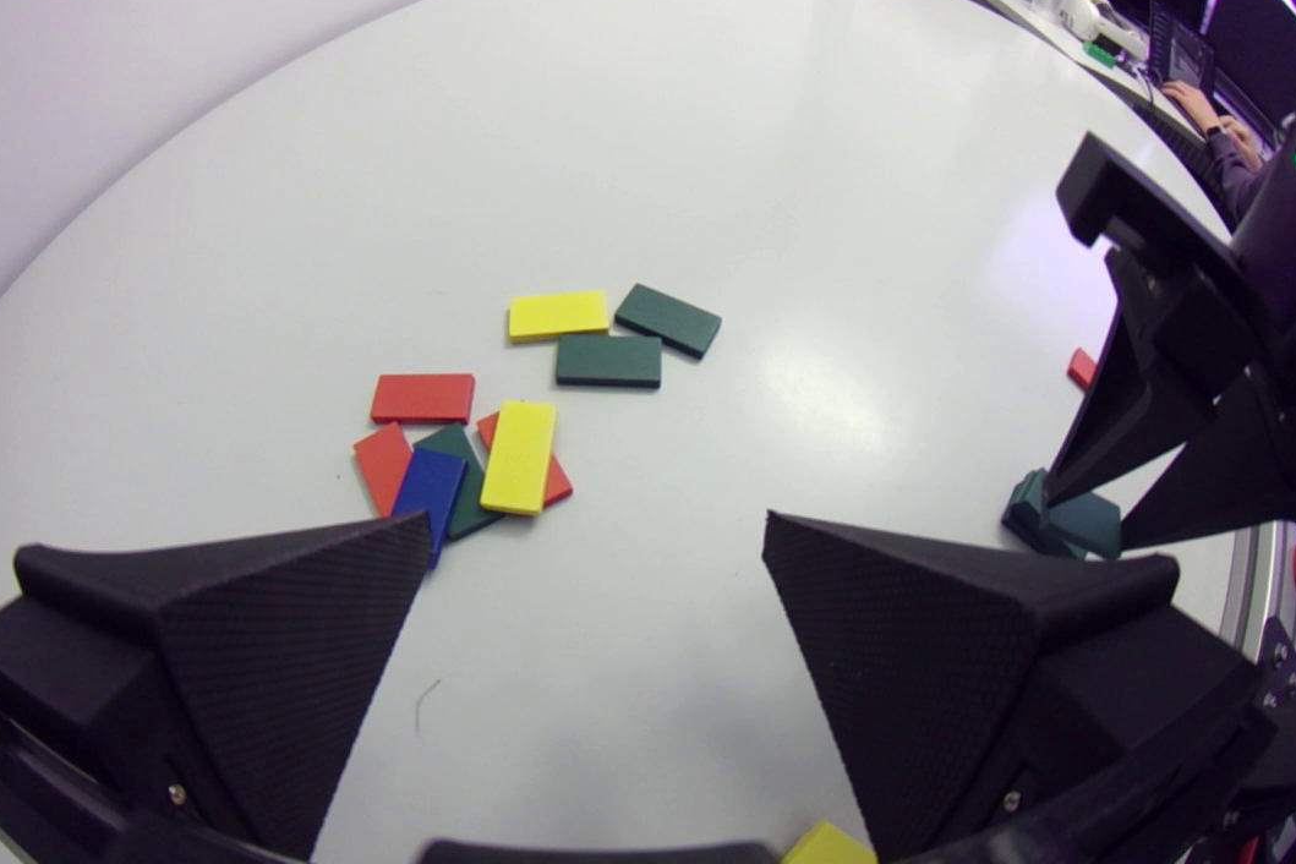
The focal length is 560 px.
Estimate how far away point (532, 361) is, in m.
0.231
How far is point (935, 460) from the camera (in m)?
0.198
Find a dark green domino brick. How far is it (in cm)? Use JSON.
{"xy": [652, 311], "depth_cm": 23.5}
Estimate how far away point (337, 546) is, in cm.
7.4
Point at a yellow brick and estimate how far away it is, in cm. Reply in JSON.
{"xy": [545, 315], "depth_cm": 23.6}
